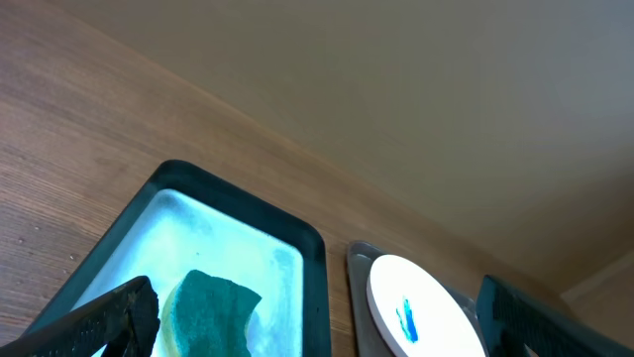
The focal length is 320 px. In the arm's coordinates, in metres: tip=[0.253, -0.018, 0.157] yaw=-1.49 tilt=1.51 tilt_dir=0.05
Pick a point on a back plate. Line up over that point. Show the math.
Back plate: at (421, 317)
Spot straight below the gripper: below the image
Gap right in the image ≈ 0.275 m
Gap up in the image ≈ 0.209 m
Image right, in the arm's axes = (cos(yaw), sin(yaw)) = (cos(-1.49), sin(-1.49)) = (0.081, -0.997)
Image up, in the arm's axes = (-sin(yaw), cos(yaw)) = (0.997, 0.081)
Move = gap right × image right + gap up × image up = 0.275 × (0.081, -0.997) + 0.209 × (0.997, 0.081) = (0.231, -0.257) m
Goal = tip + move = (0.253, -0.018) + (0.231, -0.257) = (0.484, -0.275) m
Length of the move = √(0.231² + (-0.257)²) = 0.346 m
Already lined up (within 0.02 m)? 0.346 ≥ 0.02, so no
